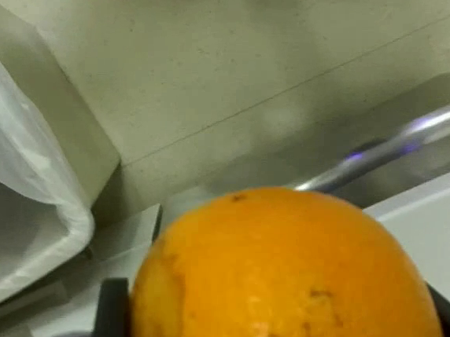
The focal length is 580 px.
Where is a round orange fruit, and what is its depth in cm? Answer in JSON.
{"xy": [285, 325], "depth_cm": 11.6}
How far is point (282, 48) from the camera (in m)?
1.23
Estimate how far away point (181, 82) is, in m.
1.25
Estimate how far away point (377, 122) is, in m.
1.07
